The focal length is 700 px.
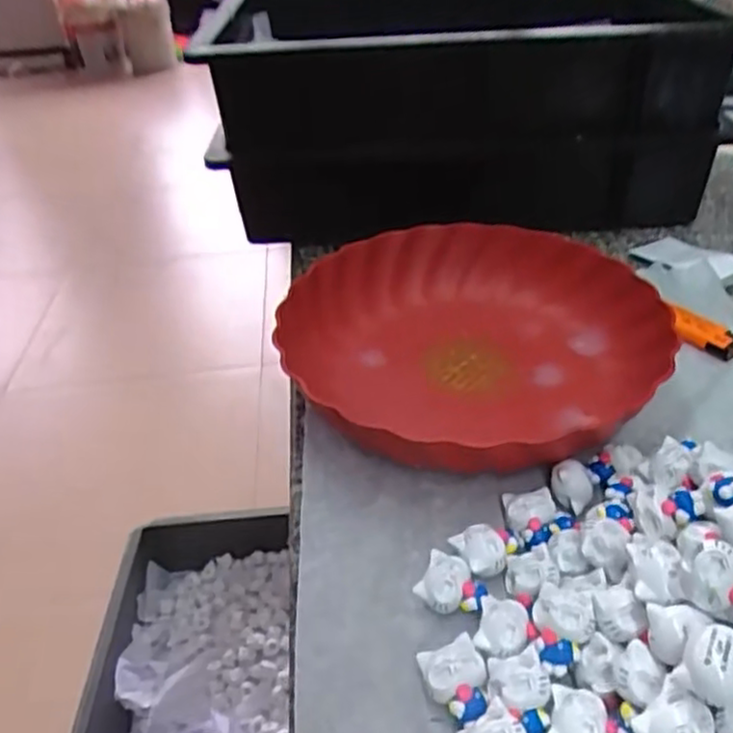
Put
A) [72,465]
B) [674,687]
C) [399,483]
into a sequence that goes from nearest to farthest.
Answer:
[674,687] < [399,483] < [72,465]

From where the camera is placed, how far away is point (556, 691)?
286mm

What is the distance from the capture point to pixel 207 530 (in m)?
1.097

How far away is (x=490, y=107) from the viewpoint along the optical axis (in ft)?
1.832

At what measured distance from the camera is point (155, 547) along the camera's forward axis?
110.1 centimetres

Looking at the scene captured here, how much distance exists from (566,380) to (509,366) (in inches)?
1.64

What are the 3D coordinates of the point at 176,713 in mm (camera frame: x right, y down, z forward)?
(-253, 465, 982)

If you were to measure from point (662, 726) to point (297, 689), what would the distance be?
0.148 m

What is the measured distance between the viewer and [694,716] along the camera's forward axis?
0.798 ft

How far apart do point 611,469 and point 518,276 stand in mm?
208

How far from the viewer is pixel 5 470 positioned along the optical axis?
1.507 m

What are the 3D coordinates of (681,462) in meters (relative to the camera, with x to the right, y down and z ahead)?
(0.159, 0.048, 0.347)

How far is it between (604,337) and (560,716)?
0.900ft

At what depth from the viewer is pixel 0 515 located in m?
1.396

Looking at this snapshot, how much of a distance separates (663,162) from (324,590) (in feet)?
1.497

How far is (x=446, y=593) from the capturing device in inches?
12.70

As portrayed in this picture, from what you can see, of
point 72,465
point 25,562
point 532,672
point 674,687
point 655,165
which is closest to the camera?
point 674,687

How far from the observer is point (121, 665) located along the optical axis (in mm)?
965

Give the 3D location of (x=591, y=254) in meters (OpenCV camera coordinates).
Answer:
(0.167, -0.083, 0.503)

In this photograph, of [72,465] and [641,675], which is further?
[72,465]

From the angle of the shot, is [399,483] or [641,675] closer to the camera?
[641,675]

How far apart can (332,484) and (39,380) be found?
1.462m

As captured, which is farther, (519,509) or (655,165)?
(655,165)
